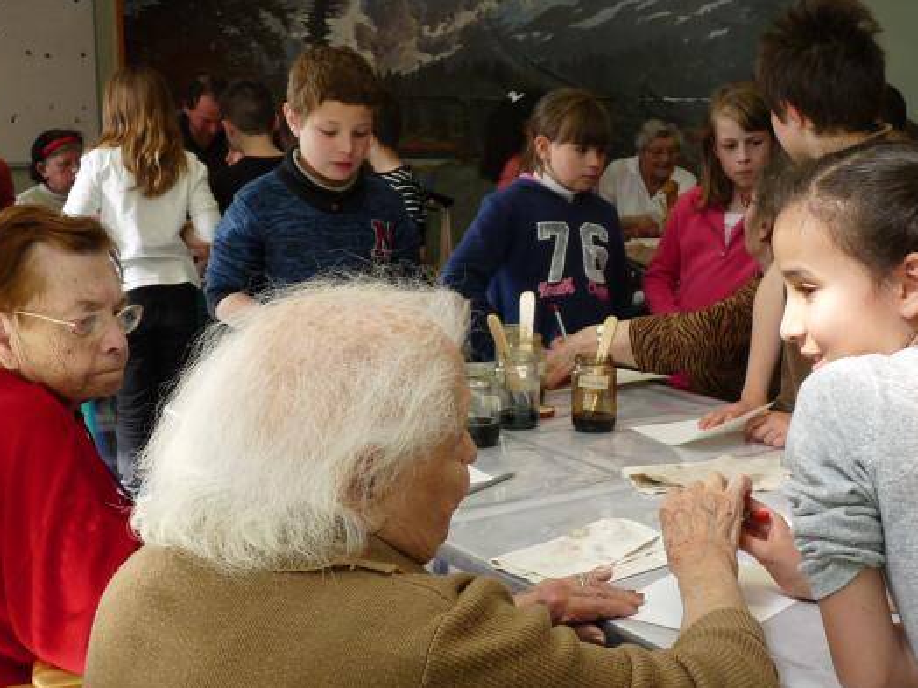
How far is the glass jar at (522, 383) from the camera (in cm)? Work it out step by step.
Edges: (516, 325), (514, 428)
True span ≈ 19.8 cm
Apparent span = sqrt((516 - 514)^2 + (428 - 325)^2) = 103 px
Focal length ≈ 1260 px
Distance = focal length * true span / apparent span = 1260 * 19.8 / 103 = 242.2 cm
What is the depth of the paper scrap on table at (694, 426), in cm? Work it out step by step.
Edges: (634, 431), (768, 410)
True span ≈ 25.3 cm
Apparent span = sqrt((768 - 634)^2 + (431 - 410)^2) = 136 px
Distance = focal length * true span / apparent span = 1260 * 25.3 / 136 = 234.4 cm
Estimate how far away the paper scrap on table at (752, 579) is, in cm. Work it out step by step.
Edges: (634, 617), (795, 601)
True span ≈ 19.7 cm
Apparent span = sqrt((795 - 634)^2 + (617 - 601)^2) = 162 px
Distance = focal length * true span / apparent span = 1260 * 19.7 / 162 = 153.2 cm
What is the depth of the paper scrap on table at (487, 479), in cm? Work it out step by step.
Edges: (468, 473), (514, 474)
True span ≈ 7.5 cm
Apparent span = sqrt((514 - 468)^2 + (474 - 473)^2) = 46 px
Distance = focal length * true span / apparent span = 1260 * 7.5 / 46 = 205.4 cm
